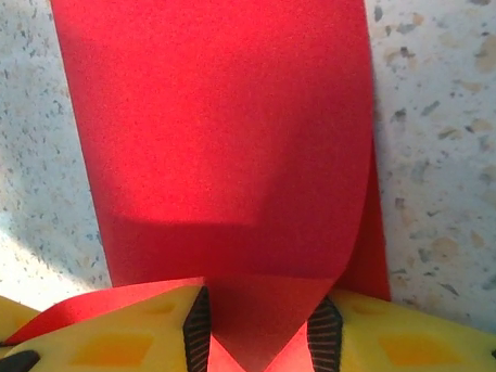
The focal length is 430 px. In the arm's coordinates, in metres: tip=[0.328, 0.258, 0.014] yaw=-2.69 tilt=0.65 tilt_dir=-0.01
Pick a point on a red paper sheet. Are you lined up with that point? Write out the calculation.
Red paper sheet: pixel (210, 17)
Spot straight below the gripper: (266, 304)
Error right in the picture ~ -0.017 m
Error up in the picture ~ 0.063 m
Picture right, in the arm's axes = (cos(yaw), sin(yaw)) = (cos(-2.69), sin(-2.69)) = (-0.900, -0.436)
Picture up, in the arm's axes = (-sin(yaw), cos(yaw)) = (0.436, -0.900)
Move = error right * picture right + error up * picture up = -0.017 * (-0.900, -0.436) + 0.063 * (0.436, -0.900) = (0.043, -0.049) m
Target = tip + move = (0.328, 0.258) + (0.043, -0.049) = (0.371, 0.209) m
Length of the move = sqrt(0.043**2 + (-0.049)**2) = 0.065 m
Lined up (within 0.02 m)? 0.065 >= 0.02, so no
